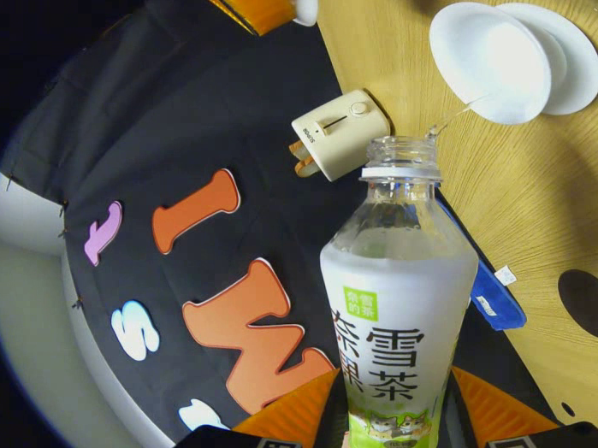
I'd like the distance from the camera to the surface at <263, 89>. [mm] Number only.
681
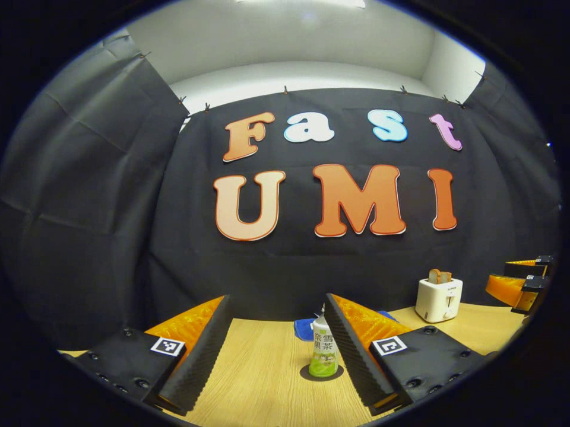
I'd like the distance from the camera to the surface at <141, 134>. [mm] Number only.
672
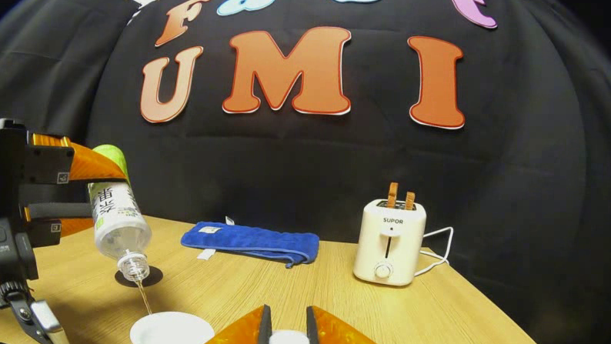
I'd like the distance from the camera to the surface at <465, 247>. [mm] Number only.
501
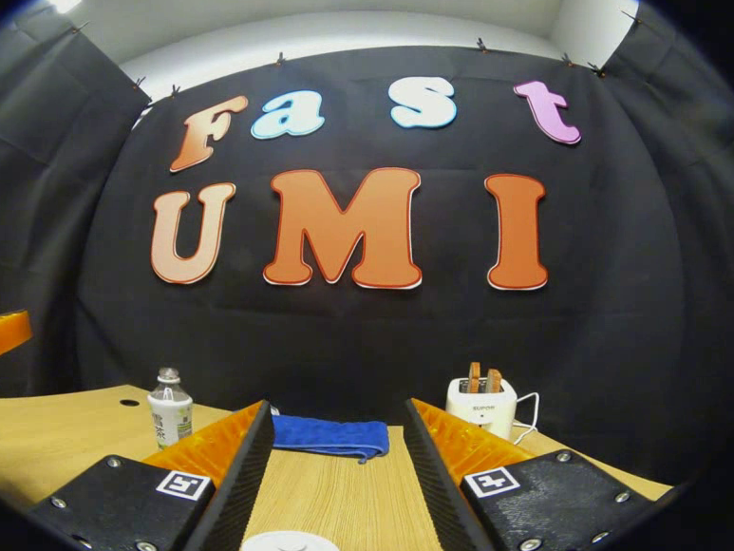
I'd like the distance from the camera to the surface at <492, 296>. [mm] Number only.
588
